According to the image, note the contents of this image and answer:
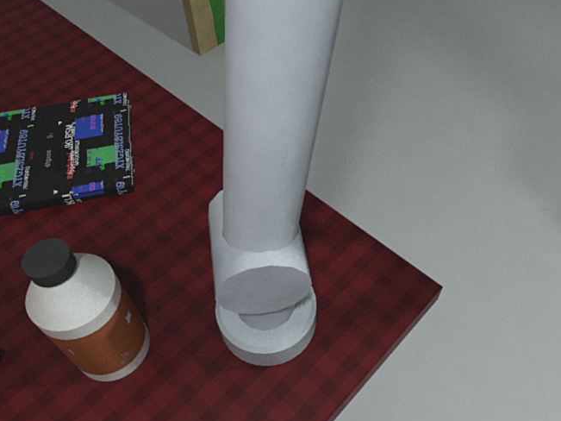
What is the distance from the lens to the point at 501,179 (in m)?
1.514

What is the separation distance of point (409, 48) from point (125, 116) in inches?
60.21

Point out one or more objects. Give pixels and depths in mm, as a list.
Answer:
- bottle (84, 310): 360 mm

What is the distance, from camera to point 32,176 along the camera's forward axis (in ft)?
1.858

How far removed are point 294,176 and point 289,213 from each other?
0.034 metres

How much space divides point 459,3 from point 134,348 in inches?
81.56

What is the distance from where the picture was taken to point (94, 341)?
1.255 feet

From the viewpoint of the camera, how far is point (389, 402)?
114.9 cm

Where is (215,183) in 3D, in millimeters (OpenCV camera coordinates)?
(-71, -29, 566)

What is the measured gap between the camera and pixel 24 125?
2.017ft

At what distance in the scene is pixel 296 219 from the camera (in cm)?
32.6

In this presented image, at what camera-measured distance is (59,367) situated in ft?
1.477

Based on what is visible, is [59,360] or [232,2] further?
[59,360]

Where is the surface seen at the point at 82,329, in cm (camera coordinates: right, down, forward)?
(-13.7, 8.2, 36.5)

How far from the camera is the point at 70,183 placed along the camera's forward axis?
558 mm

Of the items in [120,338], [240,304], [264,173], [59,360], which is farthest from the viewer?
[59,360]

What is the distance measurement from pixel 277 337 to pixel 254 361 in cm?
3.4

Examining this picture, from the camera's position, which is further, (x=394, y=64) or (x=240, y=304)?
(x=394, y=64)
